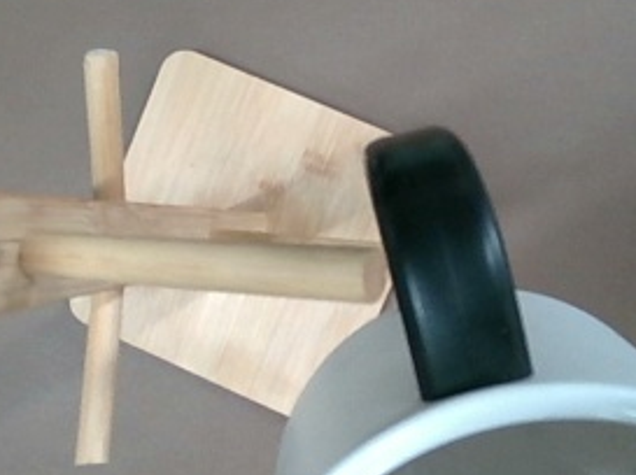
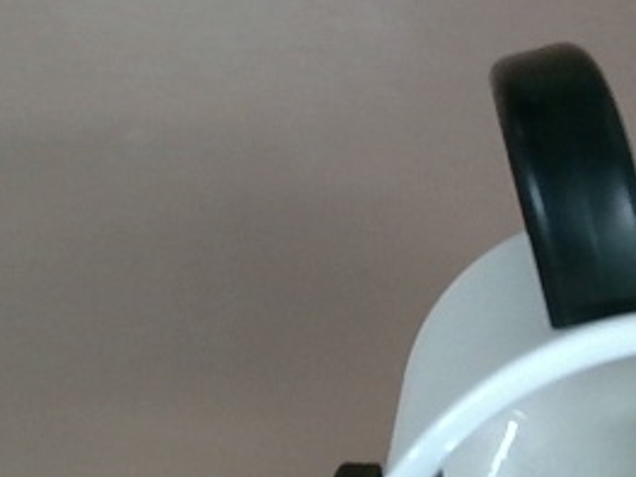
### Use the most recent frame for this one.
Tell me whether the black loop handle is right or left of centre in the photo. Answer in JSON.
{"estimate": "right"}

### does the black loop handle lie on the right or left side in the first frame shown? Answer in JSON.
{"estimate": "right"}

